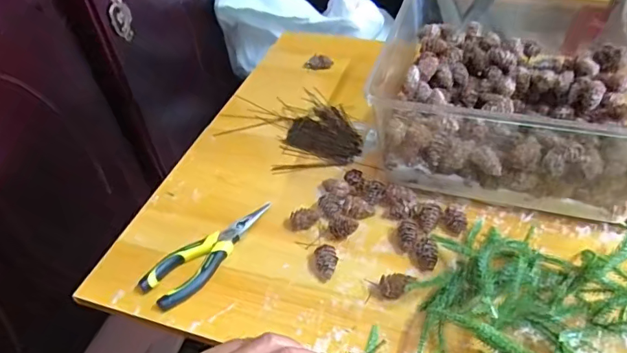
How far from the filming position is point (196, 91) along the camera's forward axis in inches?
42.30

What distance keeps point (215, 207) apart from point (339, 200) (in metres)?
0.150

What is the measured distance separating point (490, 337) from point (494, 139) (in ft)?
0.777

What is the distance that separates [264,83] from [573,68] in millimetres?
436

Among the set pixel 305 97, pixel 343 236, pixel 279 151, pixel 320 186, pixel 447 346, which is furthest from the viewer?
pixel 305 97

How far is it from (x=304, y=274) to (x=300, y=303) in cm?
3.3

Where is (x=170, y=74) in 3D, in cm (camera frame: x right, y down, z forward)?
(-30.0, -21.5, 98.3)

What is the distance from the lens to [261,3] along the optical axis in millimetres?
1073

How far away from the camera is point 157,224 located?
539mm

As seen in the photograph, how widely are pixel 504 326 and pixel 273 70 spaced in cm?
52.5

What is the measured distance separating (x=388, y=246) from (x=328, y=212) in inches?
3.01

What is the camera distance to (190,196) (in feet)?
1.907

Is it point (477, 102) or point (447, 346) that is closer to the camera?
point (447, 346)

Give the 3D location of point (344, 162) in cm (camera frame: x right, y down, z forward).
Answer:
(4.0, -1.7, 59.9)

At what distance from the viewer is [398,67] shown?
587 mm

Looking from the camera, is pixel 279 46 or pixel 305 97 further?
pixel 279 46

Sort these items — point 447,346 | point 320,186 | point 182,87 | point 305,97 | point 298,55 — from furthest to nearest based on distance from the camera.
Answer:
point 182,87
point 298,55
point 305,97
point 320,186
point 447,346

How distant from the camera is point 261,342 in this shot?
30.2 centimetres

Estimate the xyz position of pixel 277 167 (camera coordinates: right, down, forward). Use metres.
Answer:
(-0.046, -0.012, 0.604)

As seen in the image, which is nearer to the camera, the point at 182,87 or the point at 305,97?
the point at 305,97

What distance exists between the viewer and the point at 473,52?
2.076 ft

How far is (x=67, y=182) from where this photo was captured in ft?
3.003

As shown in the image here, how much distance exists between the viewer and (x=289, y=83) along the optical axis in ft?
2.430
